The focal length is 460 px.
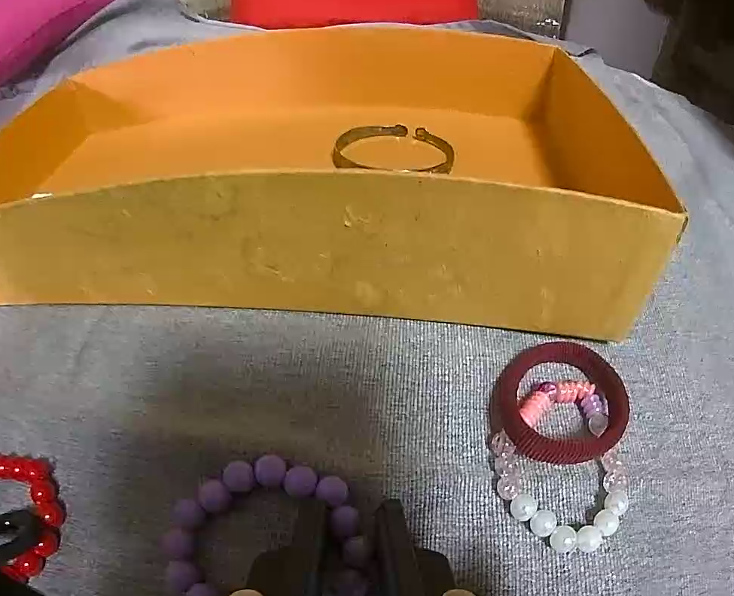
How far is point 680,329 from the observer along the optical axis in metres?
0.166

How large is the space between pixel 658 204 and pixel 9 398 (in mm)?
259

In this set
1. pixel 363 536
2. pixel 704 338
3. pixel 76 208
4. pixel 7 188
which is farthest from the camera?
pixel 7 188

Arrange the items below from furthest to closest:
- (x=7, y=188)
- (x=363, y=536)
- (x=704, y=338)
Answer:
(x=7, y=188) → (x=704, y=338) → (x=363, y=536)

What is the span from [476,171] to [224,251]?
144mm

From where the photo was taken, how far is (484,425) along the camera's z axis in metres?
0.138

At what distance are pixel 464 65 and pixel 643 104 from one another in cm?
18.7

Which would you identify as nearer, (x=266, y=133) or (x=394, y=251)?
(x=394, y=251)

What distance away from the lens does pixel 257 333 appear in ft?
0.544

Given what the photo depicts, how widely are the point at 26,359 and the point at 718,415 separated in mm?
289

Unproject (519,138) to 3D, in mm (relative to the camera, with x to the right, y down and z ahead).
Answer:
(94, -103, 269)

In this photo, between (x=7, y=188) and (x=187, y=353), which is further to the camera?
(x=7, y=188)

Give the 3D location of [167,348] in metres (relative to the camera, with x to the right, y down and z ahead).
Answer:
(-0.075, 0.017, 0.163)

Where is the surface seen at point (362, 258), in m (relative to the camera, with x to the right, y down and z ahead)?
(-0.001, -0.013, 0.148)

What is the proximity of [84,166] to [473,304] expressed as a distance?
0.291 metres

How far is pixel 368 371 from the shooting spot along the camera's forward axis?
0.501ft

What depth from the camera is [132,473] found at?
0.416 ft

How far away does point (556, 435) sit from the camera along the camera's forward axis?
13.5 centimetres

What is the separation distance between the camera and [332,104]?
303 mm

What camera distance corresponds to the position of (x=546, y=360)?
0.504 feet

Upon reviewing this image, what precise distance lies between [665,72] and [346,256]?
1005 millimetres

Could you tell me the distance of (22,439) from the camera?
135mm

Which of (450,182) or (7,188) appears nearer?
(450,182)
